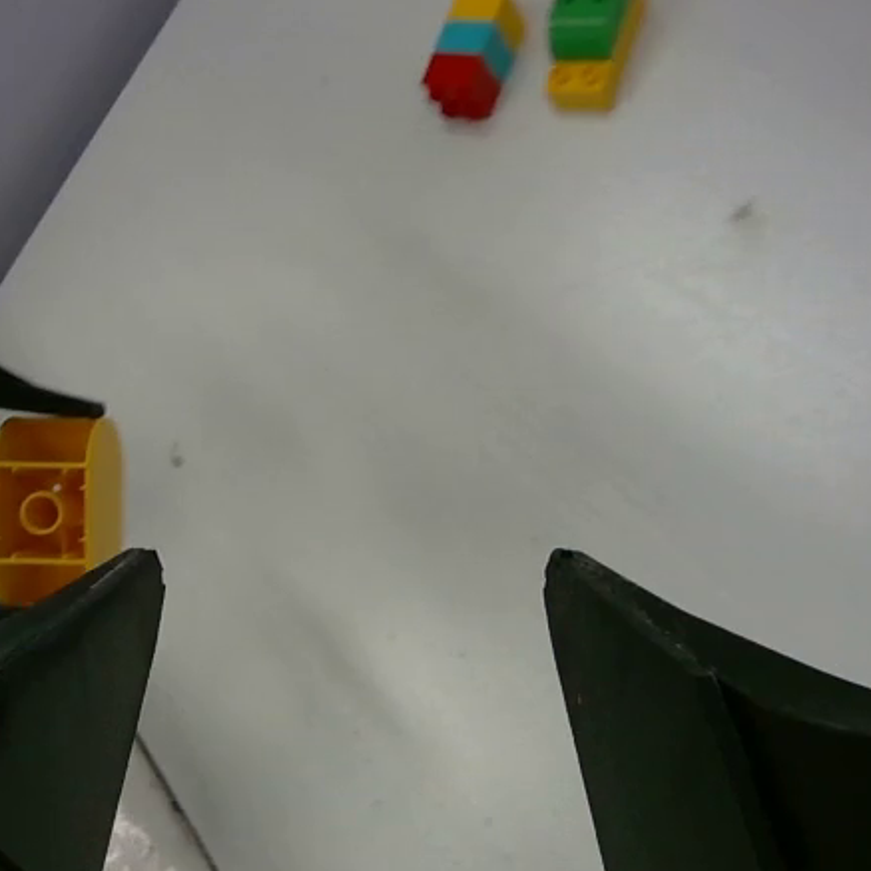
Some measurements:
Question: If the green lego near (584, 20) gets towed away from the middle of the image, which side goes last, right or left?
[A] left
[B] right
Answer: [A] left

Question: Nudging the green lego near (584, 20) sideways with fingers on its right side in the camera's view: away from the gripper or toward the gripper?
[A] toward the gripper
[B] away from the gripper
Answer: [A] toward the gripper

